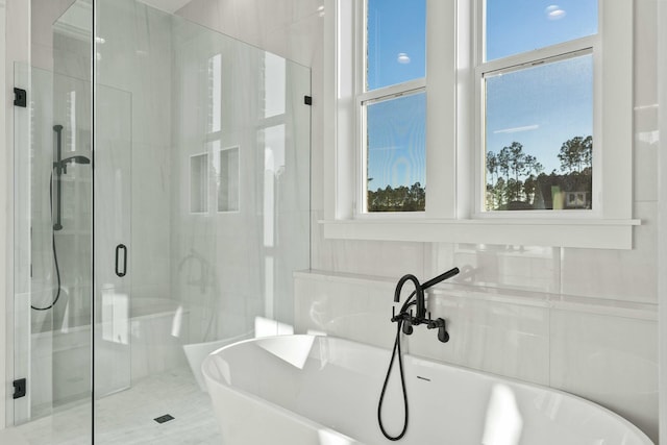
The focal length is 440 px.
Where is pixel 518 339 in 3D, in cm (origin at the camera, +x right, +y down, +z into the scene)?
(73, 46, 175)

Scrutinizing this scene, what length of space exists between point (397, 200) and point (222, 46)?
3.94ft

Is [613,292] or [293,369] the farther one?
[293,369]

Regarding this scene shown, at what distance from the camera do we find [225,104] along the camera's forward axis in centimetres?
224

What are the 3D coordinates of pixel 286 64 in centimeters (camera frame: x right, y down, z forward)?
(-27, -91, 254)

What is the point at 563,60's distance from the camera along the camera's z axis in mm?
1812

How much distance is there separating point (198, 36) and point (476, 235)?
160 centimetres

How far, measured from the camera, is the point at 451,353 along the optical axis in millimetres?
1930

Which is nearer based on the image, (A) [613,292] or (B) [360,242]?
(A) [613,292]

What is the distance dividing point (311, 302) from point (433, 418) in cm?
91

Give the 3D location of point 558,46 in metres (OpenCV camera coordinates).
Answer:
(0.92, -0.72, 1.81)

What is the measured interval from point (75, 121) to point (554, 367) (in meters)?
2.30

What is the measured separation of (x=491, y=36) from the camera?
204 centimetres

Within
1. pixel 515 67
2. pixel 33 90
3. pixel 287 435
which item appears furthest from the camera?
pixel 33 90

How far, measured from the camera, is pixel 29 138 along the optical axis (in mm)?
2312

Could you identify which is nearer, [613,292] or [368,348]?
[613,292]

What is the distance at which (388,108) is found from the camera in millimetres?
2404

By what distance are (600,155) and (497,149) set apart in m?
0.43

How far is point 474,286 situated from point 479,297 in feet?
0.35

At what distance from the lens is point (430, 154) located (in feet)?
6.91

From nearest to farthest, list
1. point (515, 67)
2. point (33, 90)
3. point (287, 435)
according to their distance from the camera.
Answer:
1. point (287, 435)
2. point (515, 67)
3. point (33, 90)

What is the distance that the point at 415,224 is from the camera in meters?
2.12

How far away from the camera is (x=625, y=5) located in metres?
1.57
